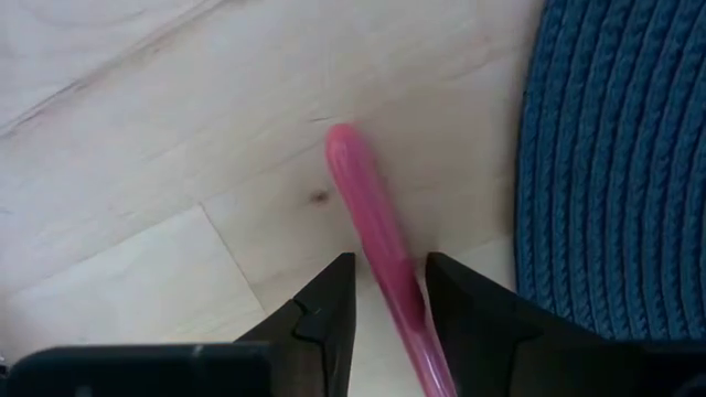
1. Give me the fingertip distance to the pink handle at (375, 225). Give it in millimetres. Just the number.
15
